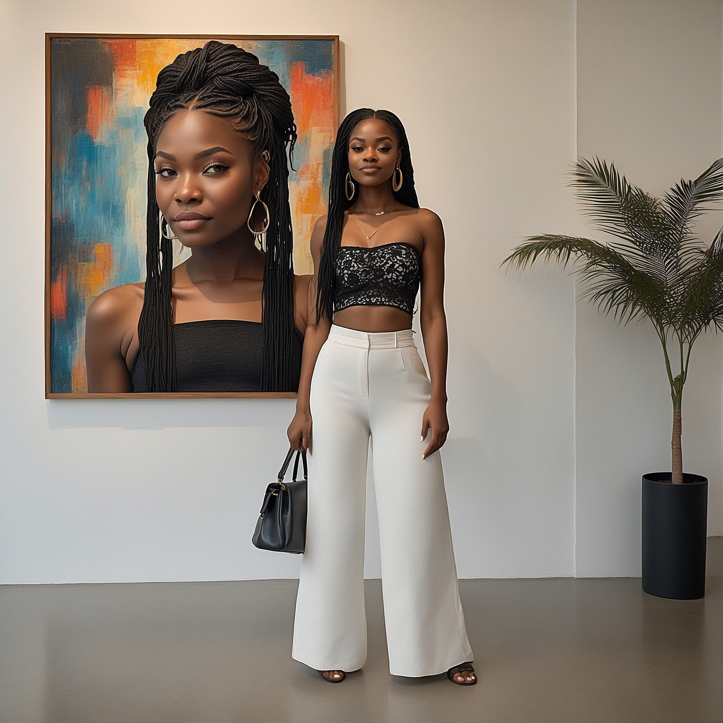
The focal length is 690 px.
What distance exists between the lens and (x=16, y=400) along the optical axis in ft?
11.4

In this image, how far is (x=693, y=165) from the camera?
11.8ft

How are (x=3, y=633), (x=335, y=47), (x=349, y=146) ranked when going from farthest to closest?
(x=335, y=47)
(x=3, y=633)
(x=349, y=146)

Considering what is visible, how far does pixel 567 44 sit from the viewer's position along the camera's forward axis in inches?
139

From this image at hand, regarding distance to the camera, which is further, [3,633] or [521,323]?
[521,323]

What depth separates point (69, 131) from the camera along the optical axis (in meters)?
3.39

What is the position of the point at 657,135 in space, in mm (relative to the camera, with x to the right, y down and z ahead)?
(1521, -1160, 3557)

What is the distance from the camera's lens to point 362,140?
7.89 ft

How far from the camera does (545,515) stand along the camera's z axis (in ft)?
11.8

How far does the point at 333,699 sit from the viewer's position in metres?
2.33

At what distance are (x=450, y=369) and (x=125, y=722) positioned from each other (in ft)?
7.00

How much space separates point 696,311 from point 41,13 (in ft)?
11.4

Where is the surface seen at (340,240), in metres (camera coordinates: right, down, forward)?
(-0.07, -0.44, 2.50)

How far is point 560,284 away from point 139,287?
214cm

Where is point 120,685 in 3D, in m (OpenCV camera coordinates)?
(-0.85, 1.14, 2.44)

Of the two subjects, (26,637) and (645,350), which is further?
(645,350)

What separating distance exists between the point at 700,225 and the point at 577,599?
6.66 feet

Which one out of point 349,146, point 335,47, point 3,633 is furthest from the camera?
point 335,47

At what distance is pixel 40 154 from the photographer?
3.43 metres

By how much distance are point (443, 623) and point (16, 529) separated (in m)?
2.28

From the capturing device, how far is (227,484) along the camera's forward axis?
3516 mm

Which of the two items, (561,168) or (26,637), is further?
(561,168)

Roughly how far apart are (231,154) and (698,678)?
2.92 metres
